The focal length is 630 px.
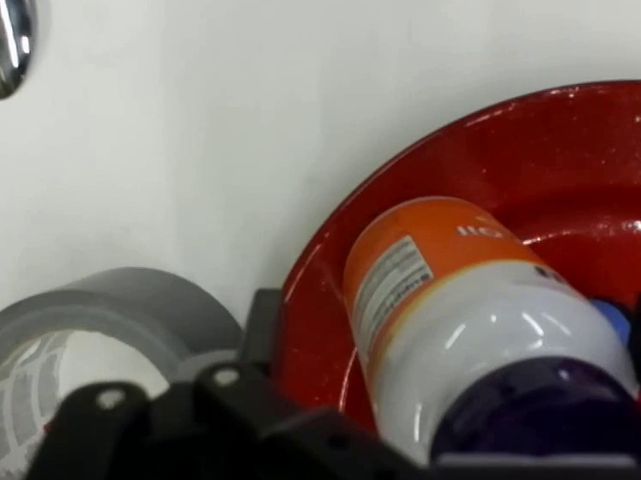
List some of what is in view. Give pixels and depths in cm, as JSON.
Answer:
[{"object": "grey tape roll", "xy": [160, 307], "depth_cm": 23.5}, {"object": "red plate", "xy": [566, 137], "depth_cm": 21.2}, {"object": "white bottle", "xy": [480, 322], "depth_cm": 14.4}]

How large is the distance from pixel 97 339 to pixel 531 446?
0.676 ft

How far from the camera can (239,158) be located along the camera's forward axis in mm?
254

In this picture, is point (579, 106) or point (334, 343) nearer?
point (579, 106)

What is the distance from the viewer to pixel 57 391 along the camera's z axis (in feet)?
0.91

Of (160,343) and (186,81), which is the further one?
(186,81)

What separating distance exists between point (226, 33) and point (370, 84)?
60 millimetres

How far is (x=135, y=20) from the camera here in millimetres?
254

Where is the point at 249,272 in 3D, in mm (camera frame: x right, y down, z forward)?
(-29, 13, 262)

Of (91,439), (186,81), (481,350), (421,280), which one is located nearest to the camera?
(91,439)

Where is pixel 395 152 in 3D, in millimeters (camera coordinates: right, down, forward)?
(29, -34, 244)

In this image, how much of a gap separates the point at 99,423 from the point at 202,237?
0.541 ft

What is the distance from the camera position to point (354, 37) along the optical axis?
24.0 cm

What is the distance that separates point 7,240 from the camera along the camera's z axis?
27.6 centimetres

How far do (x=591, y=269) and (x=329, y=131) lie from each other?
112 mm

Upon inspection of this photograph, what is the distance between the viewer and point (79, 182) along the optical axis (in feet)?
0.88

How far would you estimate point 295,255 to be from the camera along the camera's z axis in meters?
0.26

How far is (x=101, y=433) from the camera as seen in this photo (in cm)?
9.8
